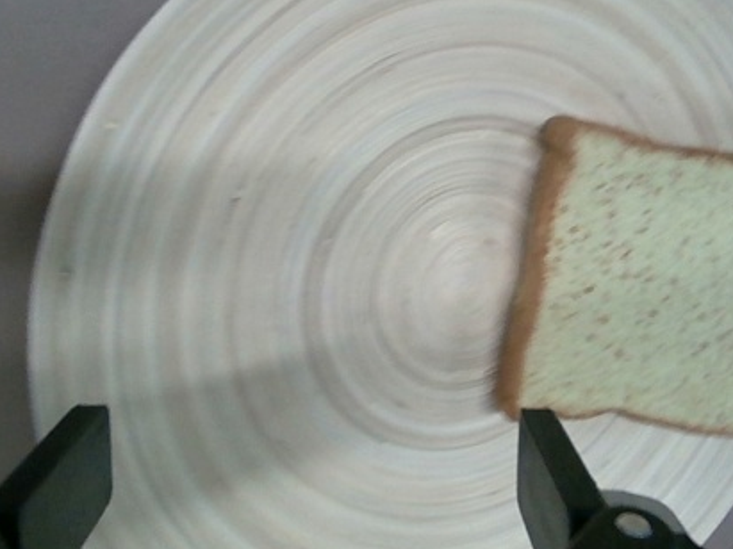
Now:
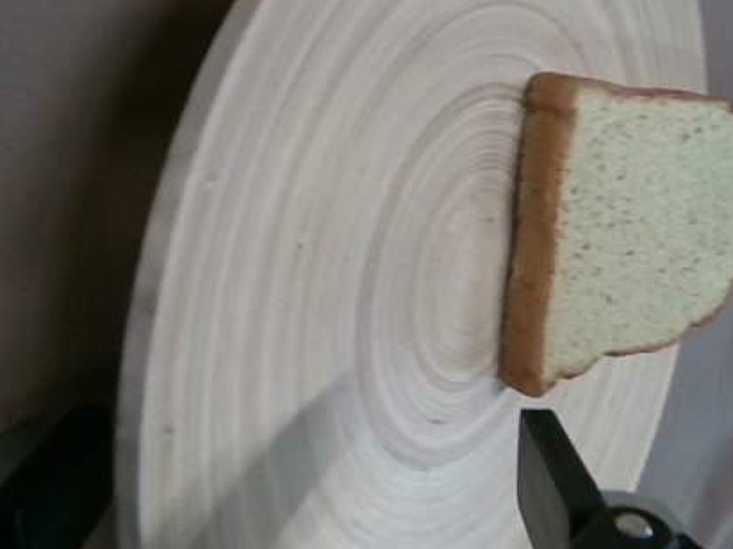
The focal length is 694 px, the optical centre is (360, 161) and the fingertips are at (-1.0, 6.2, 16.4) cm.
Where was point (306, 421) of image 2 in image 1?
[238, 346]
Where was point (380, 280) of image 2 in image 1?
[337, 255]
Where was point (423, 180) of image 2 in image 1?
[396, 185]
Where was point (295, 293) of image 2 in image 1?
[229, 233]
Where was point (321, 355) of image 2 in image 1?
[259, 293]
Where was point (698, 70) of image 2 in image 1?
out of view
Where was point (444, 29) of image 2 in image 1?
[417, 59]
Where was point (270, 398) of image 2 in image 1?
[193, 307]
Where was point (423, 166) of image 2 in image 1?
[396, 172]
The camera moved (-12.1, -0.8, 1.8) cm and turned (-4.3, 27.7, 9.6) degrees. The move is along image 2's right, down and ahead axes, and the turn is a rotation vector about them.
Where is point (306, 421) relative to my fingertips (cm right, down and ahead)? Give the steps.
Same point in image 1: (238, 346)
Lens distortion: small
Without the rotation = (238, 346) rotated by (4.3, -27.7, -9.6) degrees = (-127, 379)
Shift in x = -127 − 306 = -433 px
Pixels from centre = -127 − 360 = -487 px
Depth = (focal length × move right − pixels from centre × move ahead) ÷ shift = (694 × (-12.1) − (-487) × 1.8) ÷ (-433) = (-8397.4 − (-876.6)) ÷ (-433) = -7520.8 ÷ (-433) = 17.4 cm
Right of the camera = (x − centre x) × depth ÷ focal length = (306 − 360) × 17.4 ÷ 694 = -1.4 cm
Down from the camera = (y − centre y) × depth ÷ focal length = (421 − 161) × 17.4 ÷ 694 = 6.5 cm
Offset = (right, down, depth) − fingertips = (-1.4, 6.5, 17.4) − (-1.0, 6.2, 16.4) = (-0.4, 0.3, 1.0) cm
Between the fingers? maybe
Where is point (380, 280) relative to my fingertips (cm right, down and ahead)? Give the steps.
Same point in image 1: (337, 255)
Lens distortion: small
Without the rotation = (337, 255) rotated by (4.3, -27.7, -9.6) degrees = (-16, 245)
Shift in x = -16 − 380 = -396 px
Pixels from centre = -16 − 360 = -376 px
Depth = (focal length × move right − pixels from centre × move ahead) ÷ shift = (694 × (-12.1) − (-376) × 1.8) ÷ (-396) = (-8397.4 − (-676.8)) ÷ (-396) = -7720.6 ÷ (-396) = 19.5 cm
Right of the camera = (x − centre x) × depth ÷ focal length = (380 − 360) × 19.5 ÷ 694 = 0.6 cm
Down from the camera = (y − centre y) × depth ÷ focal length = (280 − 161) × 19.5 ÷ 694 = 3.3 cm
Offset = (right, down, depth) − fingertips = (0.6, 3.3, 19.5) − (-1.0, 6.2, 16.4) = (1.6, -2.9, 3.1) cm
Between the fingers? no
